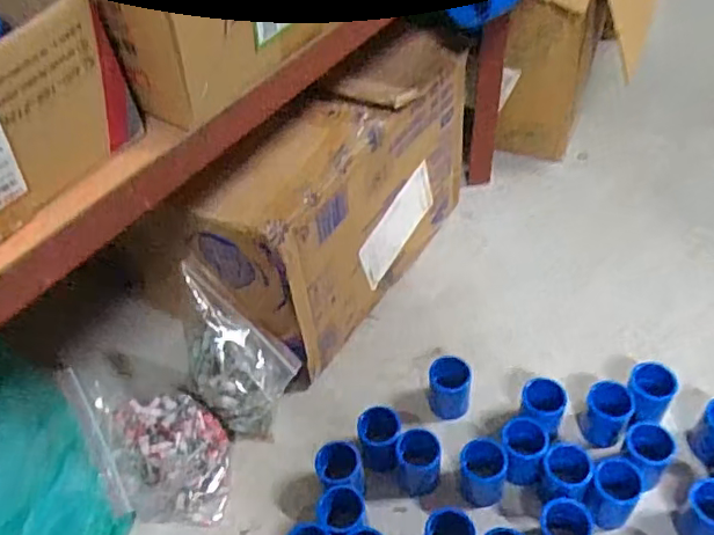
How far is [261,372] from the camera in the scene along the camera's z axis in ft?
1.89

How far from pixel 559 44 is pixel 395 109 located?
24.8 cm

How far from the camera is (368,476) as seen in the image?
0.59 m

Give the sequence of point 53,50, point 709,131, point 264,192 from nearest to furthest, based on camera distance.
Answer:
point 53,50, point 264,192, point 709,131

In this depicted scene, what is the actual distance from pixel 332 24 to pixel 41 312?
0.41 meters

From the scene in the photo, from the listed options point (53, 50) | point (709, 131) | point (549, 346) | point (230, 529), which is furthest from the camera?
point (709, 131)

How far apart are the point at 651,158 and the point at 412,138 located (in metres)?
0.39

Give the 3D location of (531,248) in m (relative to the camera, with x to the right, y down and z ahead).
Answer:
(0.204, -0.022, 0.774)

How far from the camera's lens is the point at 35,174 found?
365mm

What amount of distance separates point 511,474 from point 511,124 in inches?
16.69

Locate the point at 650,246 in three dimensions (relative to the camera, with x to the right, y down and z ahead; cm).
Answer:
(33.9, -2.5, 76.4)

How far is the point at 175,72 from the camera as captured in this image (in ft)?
1.23

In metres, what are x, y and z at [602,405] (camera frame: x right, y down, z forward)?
(0.212, 0.120, 0.573)

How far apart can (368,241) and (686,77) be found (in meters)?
0.63

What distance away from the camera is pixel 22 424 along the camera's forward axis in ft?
1.85

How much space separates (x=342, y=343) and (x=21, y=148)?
0.40 metres

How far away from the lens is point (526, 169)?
33.23 inches

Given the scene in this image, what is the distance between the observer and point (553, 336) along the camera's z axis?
68.4cm

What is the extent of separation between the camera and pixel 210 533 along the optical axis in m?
0.58

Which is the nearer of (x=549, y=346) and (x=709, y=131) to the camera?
(x=549, y=346)

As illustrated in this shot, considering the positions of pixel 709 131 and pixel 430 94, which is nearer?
pixel 430 94

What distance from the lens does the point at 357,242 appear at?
624 millimetres
